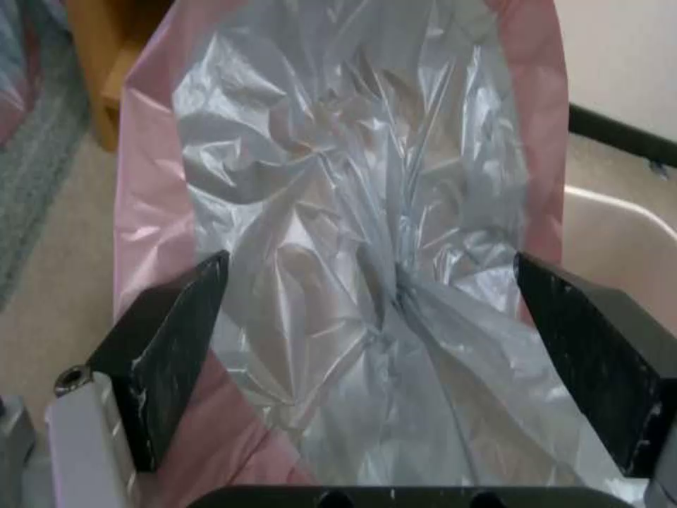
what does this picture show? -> a crinkled, see-through plastic bag with a pink border sits between two black gripper fingers, with a beige floor behind it.
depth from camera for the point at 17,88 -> About 44.5 cm
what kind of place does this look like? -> indoors, above a beige floor
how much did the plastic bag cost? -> can't tell from the photo
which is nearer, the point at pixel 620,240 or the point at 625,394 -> The point at 625,394
